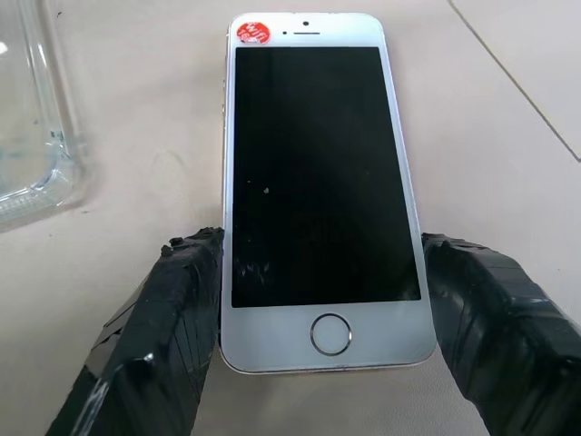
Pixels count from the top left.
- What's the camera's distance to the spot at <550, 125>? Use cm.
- Roughly 12.9 cm.
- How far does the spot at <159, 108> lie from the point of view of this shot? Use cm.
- Roughly 12.4 cm.
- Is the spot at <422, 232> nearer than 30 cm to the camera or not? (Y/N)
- Y.
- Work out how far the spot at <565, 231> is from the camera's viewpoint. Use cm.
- Roughly 11.3 cm.
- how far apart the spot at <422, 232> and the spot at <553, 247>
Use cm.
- Roughly 4.1 cm.
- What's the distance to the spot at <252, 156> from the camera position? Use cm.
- Roughly 11.1 cm.
